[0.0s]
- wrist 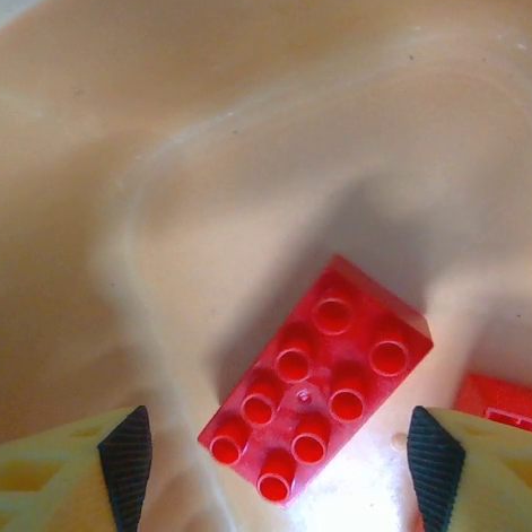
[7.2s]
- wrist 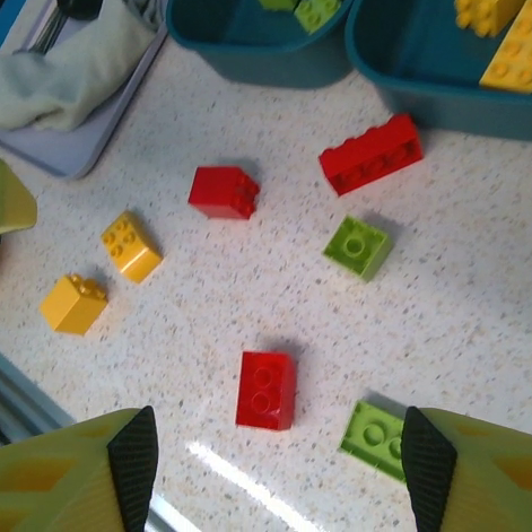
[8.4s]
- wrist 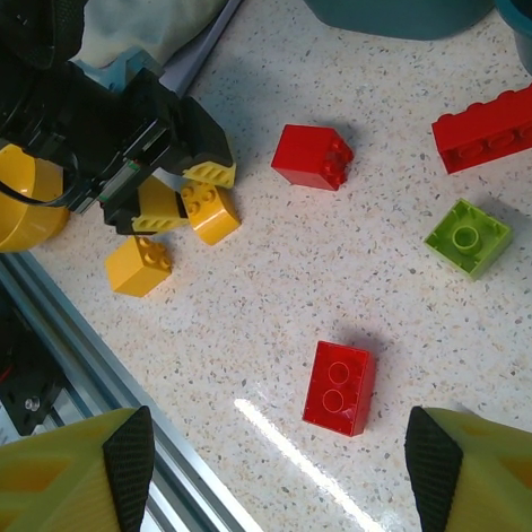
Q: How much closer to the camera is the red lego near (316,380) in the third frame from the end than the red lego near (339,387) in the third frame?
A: 13.8 cm.
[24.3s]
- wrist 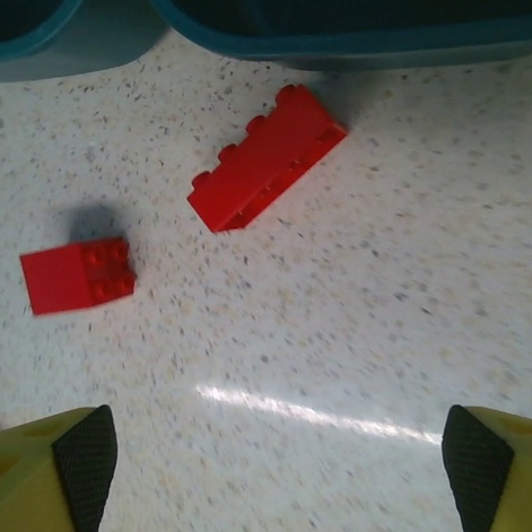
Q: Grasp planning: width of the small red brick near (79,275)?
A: 3.1 cm.
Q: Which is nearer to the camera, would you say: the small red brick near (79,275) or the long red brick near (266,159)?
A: The long red brick.
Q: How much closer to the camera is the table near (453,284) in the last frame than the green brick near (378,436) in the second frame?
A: 7.9 cm.
